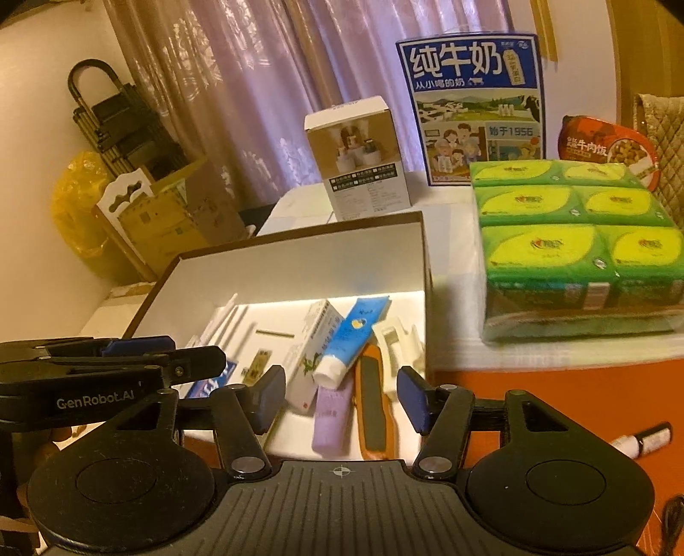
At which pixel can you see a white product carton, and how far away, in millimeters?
(359,158), 470 millimeters

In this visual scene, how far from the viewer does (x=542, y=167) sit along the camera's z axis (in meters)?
0.35

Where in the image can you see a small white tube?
(646, 441)

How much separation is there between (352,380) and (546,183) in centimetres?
33.5

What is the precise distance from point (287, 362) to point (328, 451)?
0.332 feet

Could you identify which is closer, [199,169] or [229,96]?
[199,169]

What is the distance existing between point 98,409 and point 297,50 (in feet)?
4.91

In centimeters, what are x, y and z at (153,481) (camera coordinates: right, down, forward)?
(-3.6, 3.5, 4.5)

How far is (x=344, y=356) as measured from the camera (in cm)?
32.0

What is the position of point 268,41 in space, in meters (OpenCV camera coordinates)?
(-0.333, -1.144, 1.079)

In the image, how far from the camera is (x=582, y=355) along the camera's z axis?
0.26 meters

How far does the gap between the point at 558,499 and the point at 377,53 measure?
1.50m

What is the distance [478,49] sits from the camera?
1.118ft

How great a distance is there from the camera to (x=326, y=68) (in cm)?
109.9

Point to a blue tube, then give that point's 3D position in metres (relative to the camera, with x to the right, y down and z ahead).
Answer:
(355, 338), at (0.015, 0.047, 0.346)

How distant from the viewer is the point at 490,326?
0.29 metres

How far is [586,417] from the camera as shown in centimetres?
22.1

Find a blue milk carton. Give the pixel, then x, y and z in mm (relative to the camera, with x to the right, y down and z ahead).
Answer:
[470, 107], at (208, -303, 422)

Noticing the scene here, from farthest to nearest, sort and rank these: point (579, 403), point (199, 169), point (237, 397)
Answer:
point (199, 169) → point (579, 403) → point (237, 397)

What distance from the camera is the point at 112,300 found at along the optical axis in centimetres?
127.9

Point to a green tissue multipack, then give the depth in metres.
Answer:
(577, 240), 0.249 metres

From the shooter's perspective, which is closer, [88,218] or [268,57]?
[88,218]

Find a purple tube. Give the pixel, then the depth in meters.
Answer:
(329, 415), 0.292 meters
